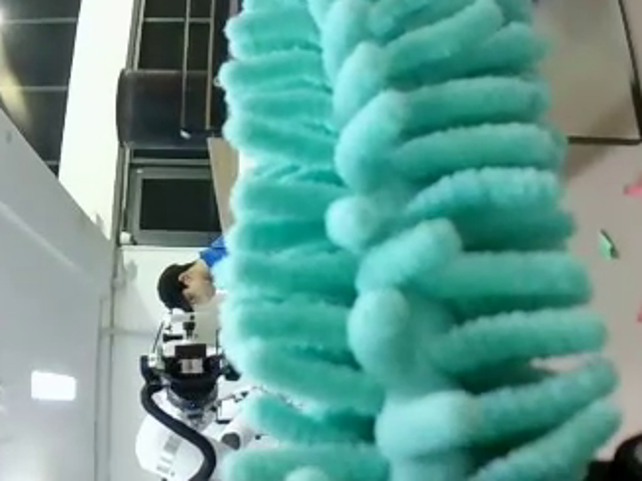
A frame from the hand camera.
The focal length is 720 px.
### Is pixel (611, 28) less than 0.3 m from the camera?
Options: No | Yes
No

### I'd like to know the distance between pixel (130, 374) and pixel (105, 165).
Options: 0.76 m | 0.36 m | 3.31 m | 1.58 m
1.58 m

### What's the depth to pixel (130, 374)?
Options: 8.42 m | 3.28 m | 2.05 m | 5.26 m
5.26 m

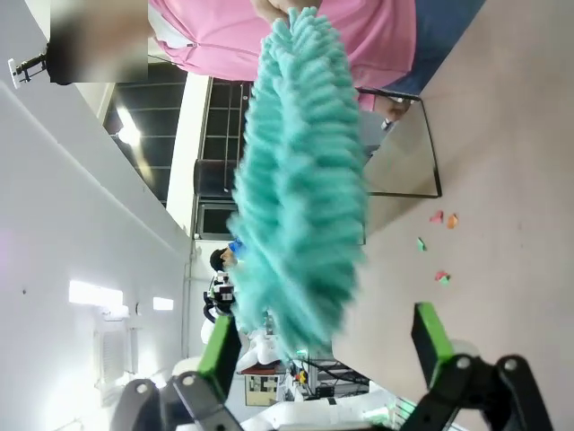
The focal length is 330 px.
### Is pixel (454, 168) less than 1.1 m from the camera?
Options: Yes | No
Yes

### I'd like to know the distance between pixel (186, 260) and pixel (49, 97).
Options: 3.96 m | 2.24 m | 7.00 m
3.96 m

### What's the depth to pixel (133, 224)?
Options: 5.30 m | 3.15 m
3.15 m

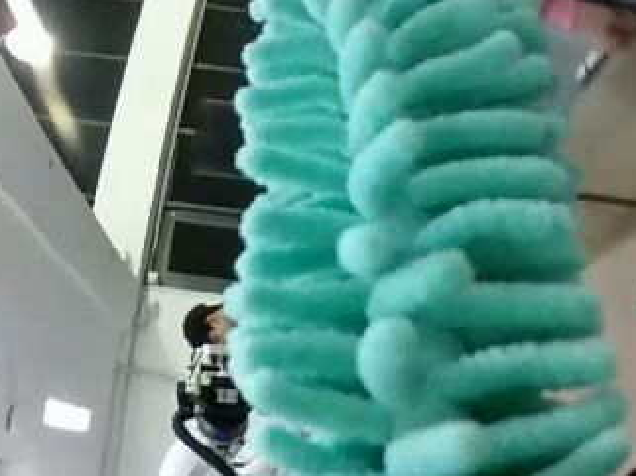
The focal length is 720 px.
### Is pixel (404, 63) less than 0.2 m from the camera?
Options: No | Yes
Yes

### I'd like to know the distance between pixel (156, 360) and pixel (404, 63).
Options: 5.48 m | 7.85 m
5.48 m

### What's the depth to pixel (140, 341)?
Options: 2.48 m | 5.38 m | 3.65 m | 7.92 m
5.38 m

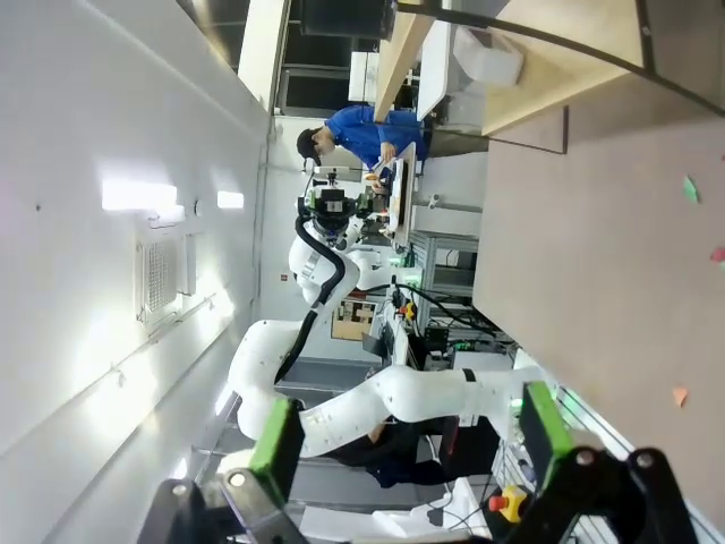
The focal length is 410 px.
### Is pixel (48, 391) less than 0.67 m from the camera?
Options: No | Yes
No

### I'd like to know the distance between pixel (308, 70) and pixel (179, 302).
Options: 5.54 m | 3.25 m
3.25 m

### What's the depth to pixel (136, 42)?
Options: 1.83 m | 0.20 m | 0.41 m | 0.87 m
1.83 m

